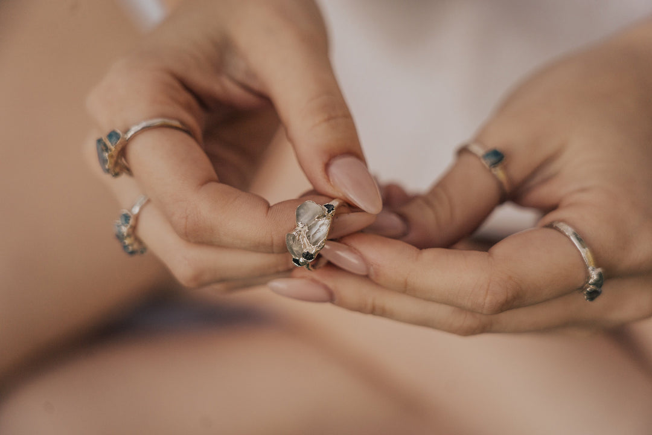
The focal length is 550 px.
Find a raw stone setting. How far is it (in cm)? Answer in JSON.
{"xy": [310, 232], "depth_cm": 12.8}
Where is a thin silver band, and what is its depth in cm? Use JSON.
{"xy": [587, 258], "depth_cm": 13.9}
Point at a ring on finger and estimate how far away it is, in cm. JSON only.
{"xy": [121, 141], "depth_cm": 14.5}
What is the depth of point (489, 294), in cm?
13.4
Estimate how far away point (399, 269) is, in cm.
13.8
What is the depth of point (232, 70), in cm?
17.5
